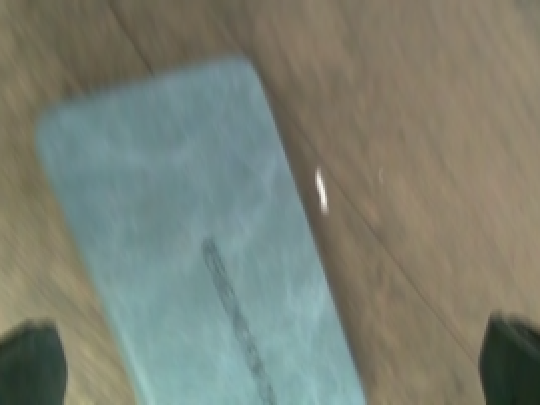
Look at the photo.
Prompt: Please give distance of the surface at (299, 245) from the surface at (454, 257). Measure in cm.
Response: about 10.6 centimetres

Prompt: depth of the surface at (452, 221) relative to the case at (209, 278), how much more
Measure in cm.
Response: about 8.2 centimetres

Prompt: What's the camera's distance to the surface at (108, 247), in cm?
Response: about 13.2 centimetres

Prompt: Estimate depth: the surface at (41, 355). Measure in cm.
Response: about 8.8 centimetres

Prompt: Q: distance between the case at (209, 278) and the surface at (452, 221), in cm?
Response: about 13.1 centimetres

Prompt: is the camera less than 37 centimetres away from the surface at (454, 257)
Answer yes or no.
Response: yes

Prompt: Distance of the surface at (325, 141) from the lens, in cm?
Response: about 19.5 centimetres

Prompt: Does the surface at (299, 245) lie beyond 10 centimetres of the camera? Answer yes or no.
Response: yes

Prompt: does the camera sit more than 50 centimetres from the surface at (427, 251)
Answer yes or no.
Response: no

